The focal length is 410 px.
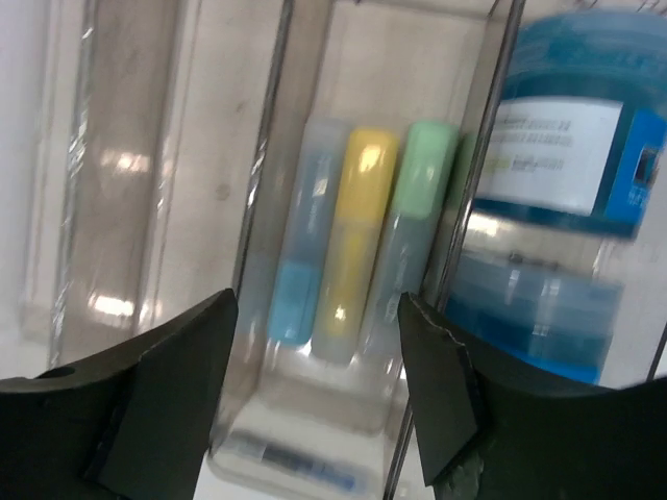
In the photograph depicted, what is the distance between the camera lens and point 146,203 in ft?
0.749

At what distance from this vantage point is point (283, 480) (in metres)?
0.239

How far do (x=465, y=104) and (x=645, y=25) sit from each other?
0.252ft

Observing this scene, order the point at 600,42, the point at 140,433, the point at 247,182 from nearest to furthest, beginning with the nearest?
1. the point at 140,433
2. the point at 600,42
3. the point at 247,182

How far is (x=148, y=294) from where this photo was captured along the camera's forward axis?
23.5 centimetres

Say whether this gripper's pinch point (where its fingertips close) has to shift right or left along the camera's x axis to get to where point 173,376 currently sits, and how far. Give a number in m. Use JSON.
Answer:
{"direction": "left", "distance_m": 0.031}

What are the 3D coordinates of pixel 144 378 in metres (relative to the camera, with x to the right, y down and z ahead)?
(-0.037, 0.024, 0.079)

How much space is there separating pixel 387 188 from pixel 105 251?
0.141 m

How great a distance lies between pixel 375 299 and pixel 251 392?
0.094 meters

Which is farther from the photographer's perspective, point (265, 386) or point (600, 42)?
point (265, 386)

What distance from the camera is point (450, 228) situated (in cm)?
18.0

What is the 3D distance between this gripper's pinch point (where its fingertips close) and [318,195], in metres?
0.069

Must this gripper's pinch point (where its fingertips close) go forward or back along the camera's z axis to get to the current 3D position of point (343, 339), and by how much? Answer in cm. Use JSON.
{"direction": "forward", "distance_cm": 6.5}

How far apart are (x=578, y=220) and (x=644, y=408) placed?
11.4 centimetres

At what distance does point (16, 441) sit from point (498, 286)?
14.3 centimetres

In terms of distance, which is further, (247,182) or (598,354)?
(247,182)

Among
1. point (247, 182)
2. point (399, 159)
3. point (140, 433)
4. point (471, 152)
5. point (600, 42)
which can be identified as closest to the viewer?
point (140, 433)

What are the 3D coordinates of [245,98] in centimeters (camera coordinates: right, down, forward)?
(-4.6, -8.2, 21.2)

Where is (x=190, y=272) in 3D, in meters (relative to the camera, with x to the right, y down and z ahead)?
(-0.081, 0.009, 0.230)

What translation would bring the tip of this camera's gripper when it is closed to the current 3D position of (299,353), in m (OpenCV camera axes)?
(-0.013, 0.038, 0.077)

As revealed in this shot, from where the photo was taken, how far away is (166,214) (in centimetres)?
22.8

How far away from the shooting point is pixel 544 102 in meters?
0.137

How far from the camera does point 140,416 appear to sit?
7.7 cm

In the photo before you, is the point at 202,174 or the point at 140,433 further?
the point at 202,174

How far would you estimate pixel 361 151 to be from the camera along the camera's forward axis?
0.613 feet

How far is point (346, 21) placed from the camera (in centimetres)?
19.9

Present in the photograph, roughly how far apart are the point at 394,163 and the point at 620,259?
0.118 meters
